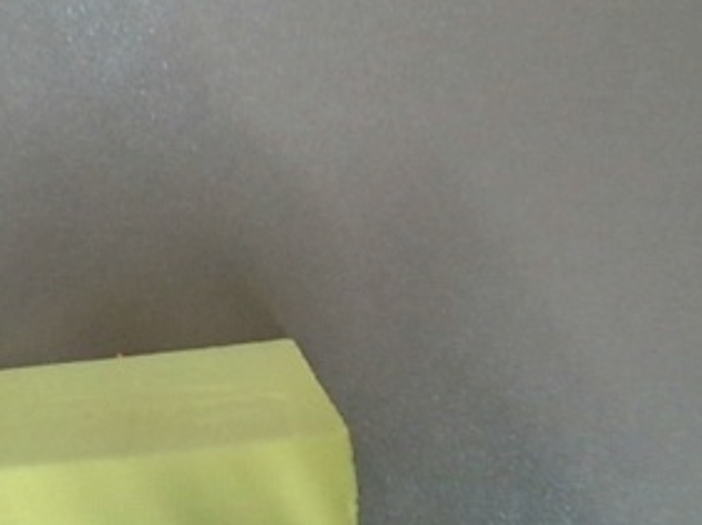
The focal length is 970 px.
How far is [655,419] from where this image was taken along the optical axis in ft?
0.67

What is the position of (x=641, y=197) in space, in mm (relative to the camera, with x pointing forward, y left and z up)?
(198, -56, 13)

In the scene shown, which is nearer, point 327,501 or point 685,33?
point 327,501

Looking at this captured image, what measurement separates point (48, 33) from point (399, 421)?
10.1 centimetres

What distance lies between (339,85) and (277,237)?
1.23 inches

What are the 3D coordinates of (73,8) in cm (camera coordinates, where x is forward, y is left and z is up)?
(17.3, 5.2, 4.7)

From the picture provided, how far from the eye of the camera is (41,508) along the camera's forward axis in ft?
0.41

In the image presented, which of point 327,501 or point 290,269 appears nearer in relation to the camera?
point 327,501

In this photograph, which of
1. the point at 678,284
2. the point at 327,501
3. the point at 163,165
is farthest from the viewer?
the point at 678,284

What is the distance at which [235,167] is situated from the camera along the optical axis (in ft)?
0.60

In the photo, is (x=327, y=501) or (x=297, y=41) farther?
(x=297, y=41)

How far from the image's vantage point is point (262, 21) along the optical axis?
18.0 cm

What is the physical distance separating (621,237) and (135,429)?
10.6 cm

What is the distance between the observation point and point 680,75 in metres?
0.20

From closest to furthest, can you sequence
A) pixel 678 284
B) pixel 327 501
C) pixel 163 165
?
pixel 327 501 < pixel 163 165 < pixel 678 284

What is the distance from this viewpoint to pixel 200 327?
0.18 m

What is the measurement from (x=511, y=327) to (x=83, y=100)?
0.09 m

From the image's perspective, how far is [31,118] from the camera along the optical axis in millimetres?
174

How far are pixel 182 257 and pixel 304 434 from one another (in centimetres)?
6.1

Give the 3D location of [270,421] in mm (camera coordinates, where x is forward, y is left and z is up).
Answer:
(138, 12, -23)

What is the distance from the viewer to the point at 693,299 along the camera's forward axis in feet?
0.67

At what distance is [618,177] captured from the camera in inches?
7.73

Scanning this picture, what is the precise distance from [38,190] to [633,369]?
12.2cm
